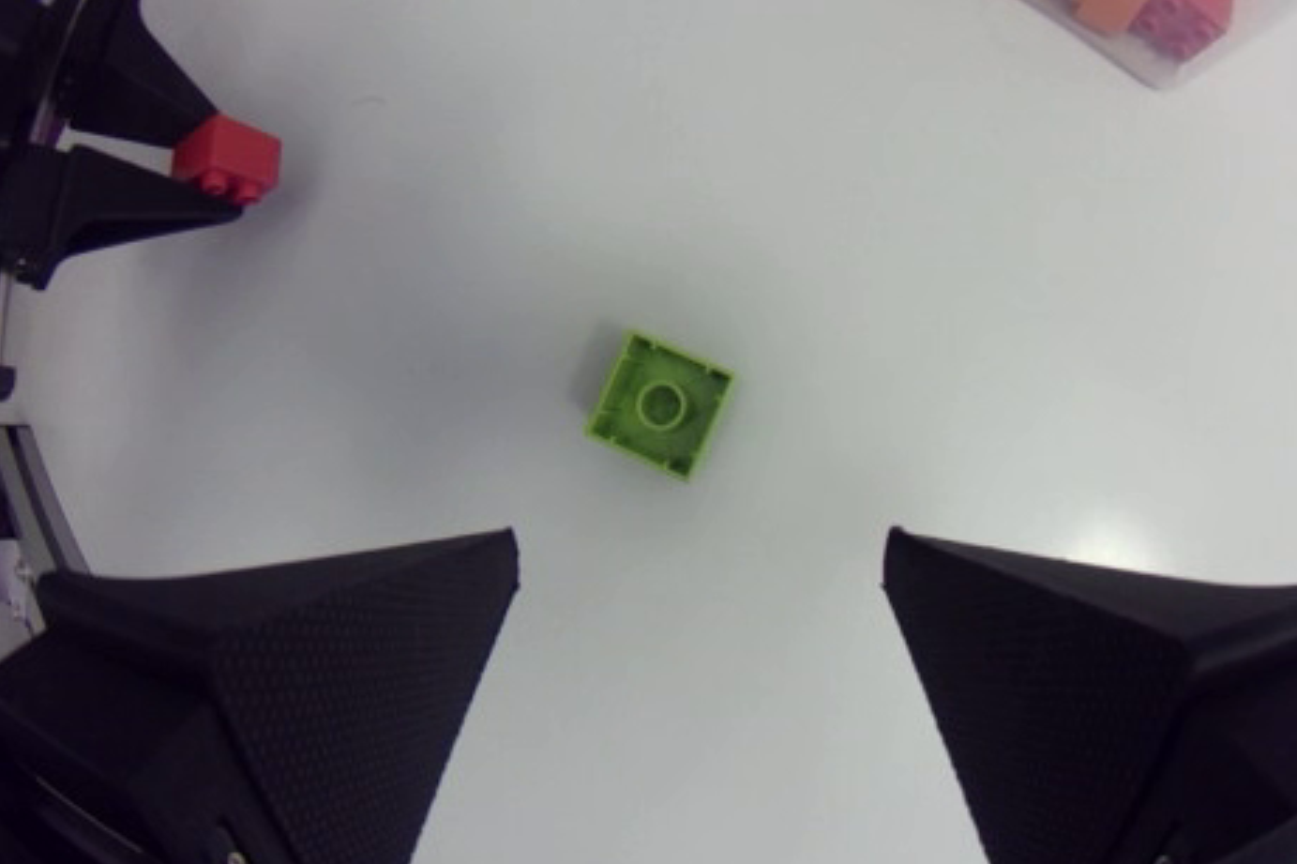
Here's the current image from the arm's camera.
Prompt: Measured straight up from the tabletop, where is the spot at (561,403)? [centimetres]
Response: 0.0

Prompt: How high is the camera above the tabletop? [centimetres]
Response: 18.7

